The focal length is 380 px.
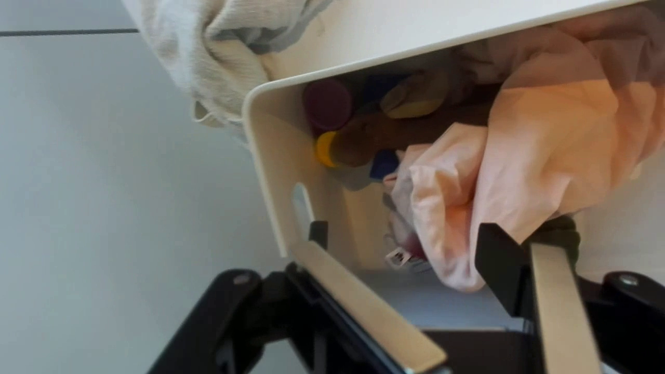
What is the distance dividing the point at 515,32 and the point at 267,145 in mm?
213

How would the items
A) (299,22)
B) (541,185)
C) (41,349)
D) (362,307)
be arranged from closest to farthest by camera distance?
(362,307) → (541,185) → (299,22) → (41,349)

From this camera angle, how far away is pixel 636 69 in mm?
306

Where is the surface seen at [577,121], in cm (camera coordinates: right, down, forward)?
(18.9, -5.2, 29.6)

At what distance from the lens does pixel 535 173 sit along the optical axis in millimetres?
283

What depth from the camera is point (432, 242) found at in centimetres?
31.1

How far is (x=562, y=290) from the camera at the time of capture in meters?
0.102

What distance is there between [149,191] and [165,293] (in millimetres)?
177

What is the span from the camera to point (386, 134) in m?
0.361

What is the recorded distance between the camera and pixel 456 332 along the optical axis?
9.4 cm

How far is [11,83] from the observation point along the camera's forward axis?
23.57 inches

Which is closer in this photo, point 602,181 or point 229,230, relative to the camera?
point 602,181

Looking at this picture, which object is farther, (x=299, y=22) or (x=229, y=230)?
(x=229, y=230)

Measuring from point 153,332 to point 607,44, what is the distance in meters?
0.737

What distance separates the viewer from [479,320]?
1.263ft

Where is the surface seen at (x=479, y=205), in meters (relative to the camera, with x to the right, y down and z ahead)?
(0.113, 0.013, 0.298)

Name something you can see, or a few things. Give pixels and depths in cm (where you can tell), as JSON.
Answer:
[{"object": "peach shirt", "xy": [550, 140], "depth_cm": 28.8}, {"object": "small white tag", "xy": [399, 257]}]

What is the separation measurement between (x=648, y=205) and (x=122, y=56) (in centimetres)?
76.8
